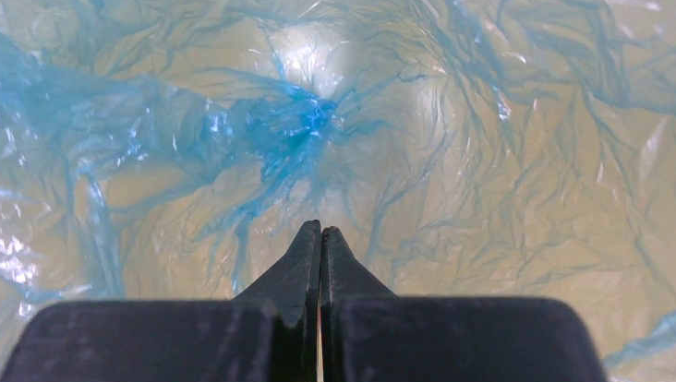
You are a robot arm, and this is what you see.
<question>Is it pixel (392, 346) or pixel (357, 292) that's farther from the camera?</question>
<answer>The more distant is pixel (357, 292).</answer>
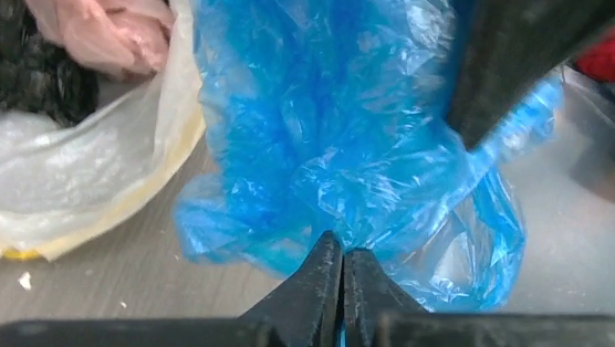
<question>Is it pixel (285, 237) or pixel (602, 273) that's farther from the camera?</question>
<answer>The more distant is pixel (602, 273).</answer>
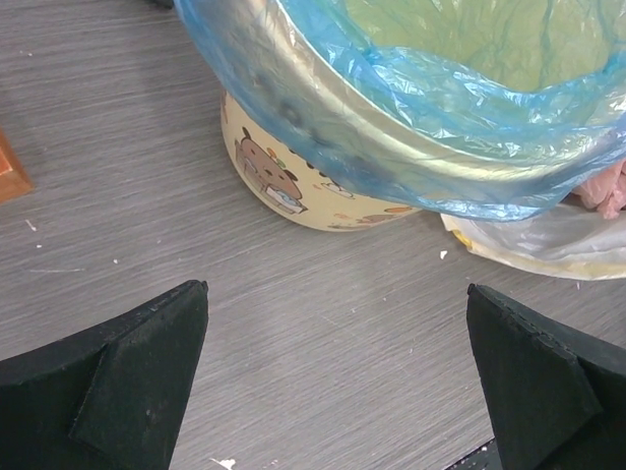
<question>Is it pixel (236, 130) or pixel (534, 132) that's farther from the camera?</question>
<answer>The more distant is pixel (236, 130).</answer>
